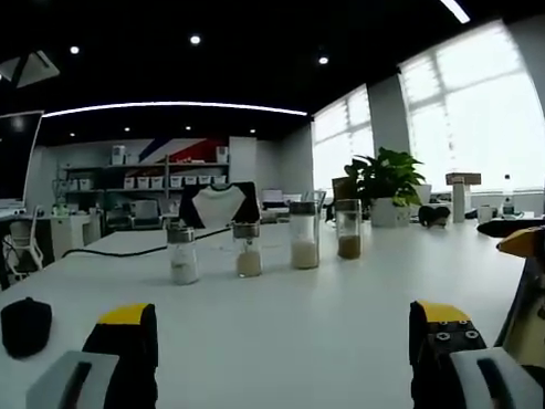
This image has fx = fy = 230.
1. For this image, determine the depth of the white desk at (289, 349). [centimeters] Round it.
17 cm.
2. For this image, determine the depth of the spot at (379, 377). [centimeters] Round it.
11 cm.
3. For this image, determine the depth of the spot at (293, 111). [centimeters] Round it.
404 cm.
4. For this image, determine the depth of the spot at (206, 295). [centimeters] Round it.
29 cm.
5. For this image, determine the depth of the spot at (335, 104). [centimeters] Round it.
382 cm.
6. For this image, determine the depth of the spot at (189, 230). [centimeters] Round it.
33 cm.
